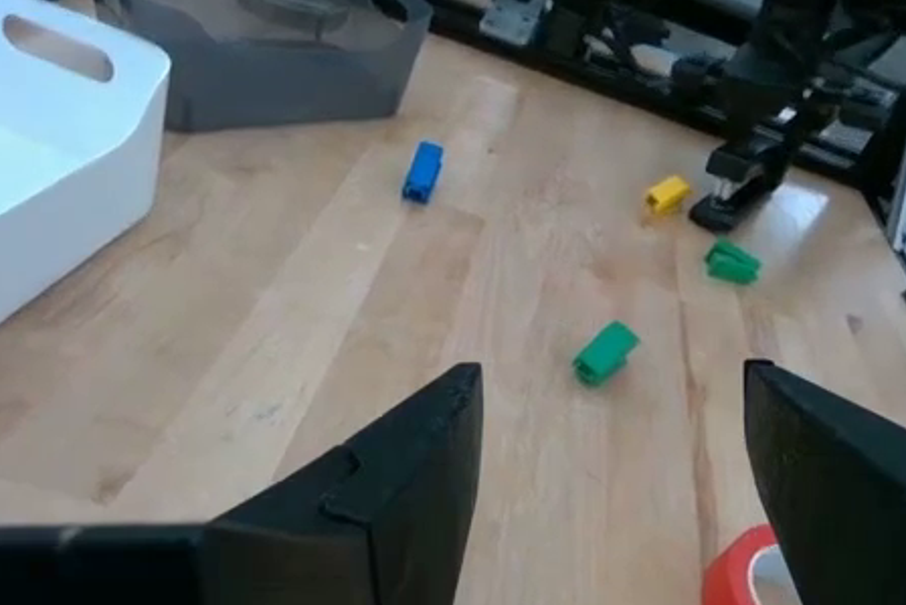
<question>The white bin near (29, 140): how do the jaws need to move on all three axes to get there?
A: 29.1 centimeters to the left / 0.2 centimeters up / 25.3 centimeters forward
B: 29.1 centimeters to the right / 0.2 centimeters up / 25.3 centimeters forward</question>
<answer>A</answer>
